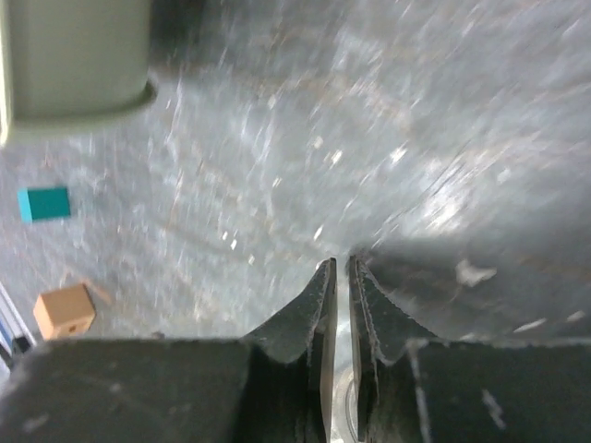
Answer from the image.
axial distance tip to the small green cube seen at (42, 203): 12.0 cm
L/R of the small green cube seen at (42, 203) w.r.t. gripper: Left
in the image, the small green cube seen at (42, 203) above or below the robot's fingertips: Above
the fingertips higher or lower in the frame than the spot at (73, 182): Lower
